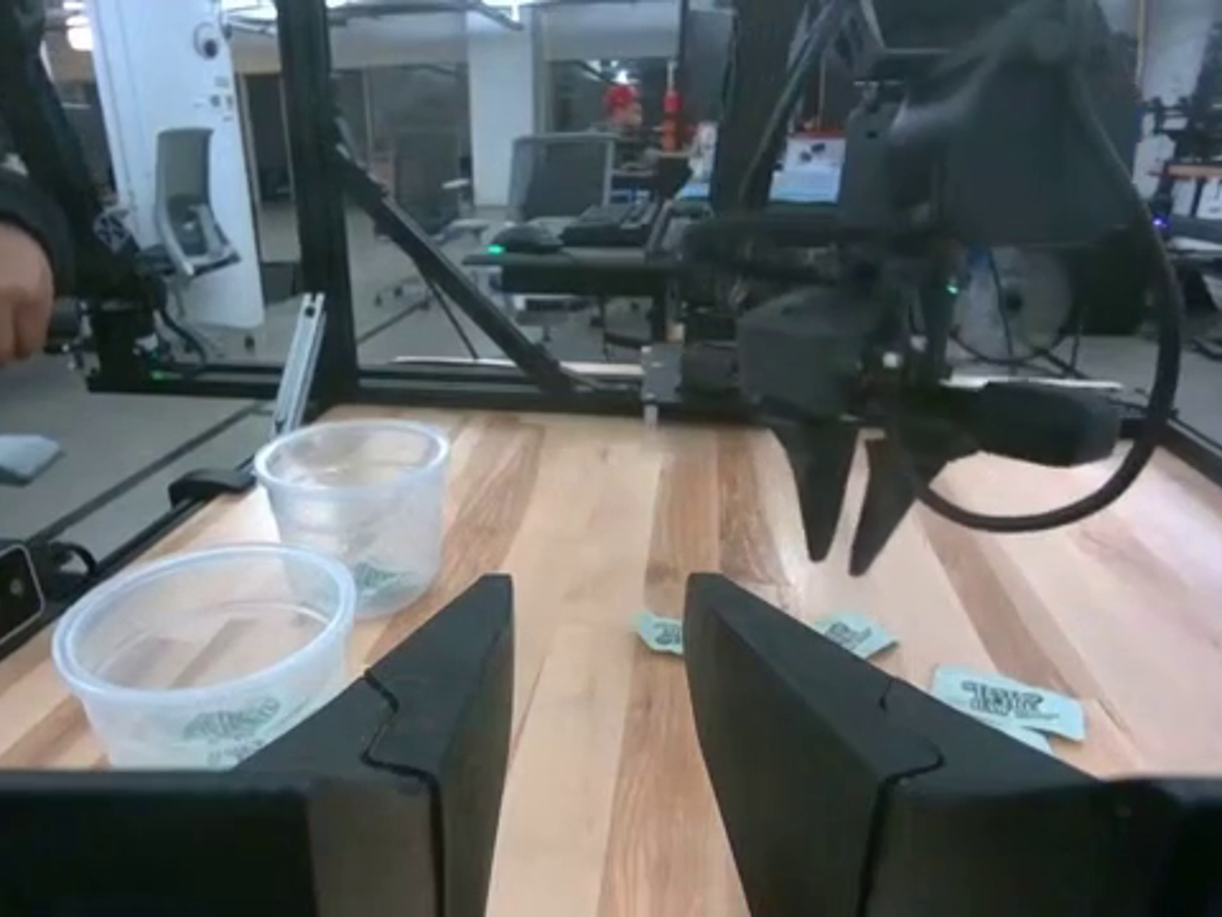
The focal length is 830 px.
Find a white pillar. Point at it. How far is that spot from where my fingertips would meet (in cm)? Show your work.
Where the fingertips would meet: at (601, 603), depth ~ 10.9 cm
White pillar: at (505, 52), depth ~ 381.5 cm
Ahead = object depth - fingertip depth = 381.5 - 10.9 = 370.6 cm
Right of the fingertips ~ -8.2 cm
Down from the fingertips ~ -191.8 cm
Distance = sqrt(ahead**2 + right**2 + down**2) = sqrt(370.6**2 + (-8.2)**2 + (-191.8)**2) = 417.4 cm
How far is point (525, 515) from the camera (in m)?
0.572
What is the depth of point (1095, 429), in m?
0.307
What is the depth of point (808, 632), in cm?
8.4
